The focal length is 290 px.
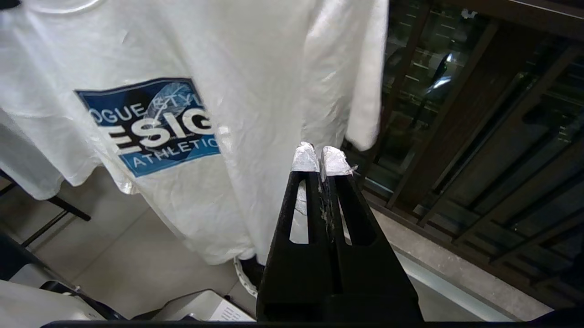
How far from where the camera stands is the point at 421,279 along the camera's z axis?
3.771ft

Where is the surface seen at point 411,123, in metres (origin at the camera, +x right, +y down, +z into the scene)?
(0.340, -0.116, 0.836)

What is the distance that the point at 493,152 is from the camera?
0.72 metres

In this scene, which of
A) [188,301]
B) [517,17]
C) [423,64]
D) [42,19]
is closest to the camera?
[42,19]

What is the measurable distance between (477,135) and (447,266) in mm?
498

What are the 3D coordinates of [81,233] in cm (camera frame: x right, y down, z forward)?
(-91.2, 30.2, 126.5)

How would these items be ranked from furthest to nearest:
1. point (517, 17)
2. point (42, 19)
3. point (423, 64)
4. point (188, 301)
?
point (188, 301), point (423, 64), point (517, 17), point (42, 19)

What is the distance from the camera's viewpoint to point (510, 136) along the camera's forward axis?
672 mm

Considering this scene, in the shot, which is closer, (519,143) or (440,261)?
(519,143)

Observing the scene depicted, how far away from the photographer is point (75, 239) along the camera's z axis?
4.087 ft

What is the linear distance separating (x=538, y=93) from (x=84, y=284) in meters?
1.54

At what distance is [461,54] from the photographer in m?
0.64

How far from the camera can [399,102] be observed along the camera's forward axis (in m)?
0.81

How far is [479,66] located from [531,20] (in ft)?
0.40

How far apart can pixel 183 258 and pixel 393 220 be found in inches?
34.14

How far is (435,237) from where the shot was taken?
101.2cm

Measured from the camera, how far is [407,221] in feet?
3.44

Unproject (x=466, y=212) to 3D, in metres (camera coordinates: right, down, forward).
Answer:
(0.547, 0.154, 0.919)

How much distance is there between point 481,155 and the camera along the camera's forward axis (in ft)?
2.42

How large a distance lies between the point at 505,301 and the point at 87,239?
5.214ft

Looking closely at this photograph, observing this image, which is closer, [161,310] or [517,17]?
[517,17]

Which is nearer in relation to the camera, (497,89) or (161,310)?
(497,89)

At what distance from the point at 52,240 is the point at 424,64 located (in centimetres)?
154.2
